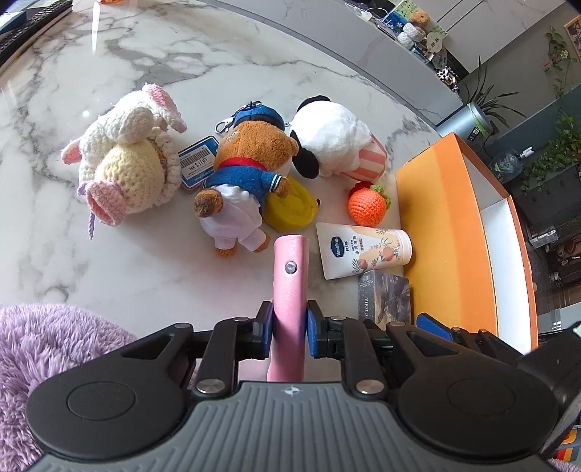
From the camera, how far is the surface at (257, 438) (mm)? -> 43
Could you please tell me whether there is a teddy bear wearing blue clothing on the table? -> Yes, there is a brown teddy bear in a blue top on the table.
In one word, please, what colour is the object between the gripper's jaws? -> Pink
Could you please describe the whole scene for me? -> A black gripper reaches over a pale, marbled tabletop with several soft toys and small items gathered on it. An open orange box with a white inside stands on the right, and a fluffy purple item lies at the lower left. Plants and other household things can be seen in the background at the upper right.
